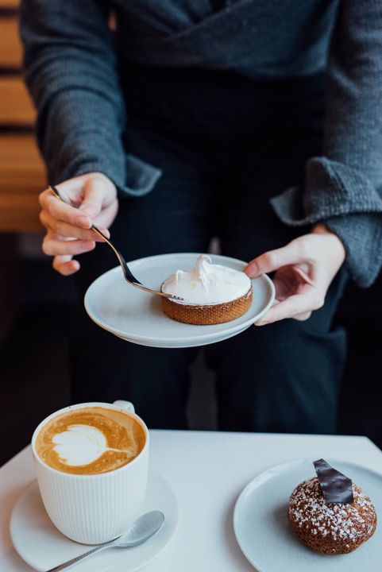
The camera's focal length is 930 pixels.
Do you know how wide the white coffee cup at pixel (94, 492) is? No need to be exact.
9 cm
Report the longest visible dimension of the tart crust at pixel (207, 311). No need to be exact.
7 cm
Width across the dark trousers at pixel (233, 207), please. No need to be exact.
38 cm
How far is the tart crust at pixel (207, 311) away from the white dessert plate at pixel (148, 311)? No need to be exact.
6 cm
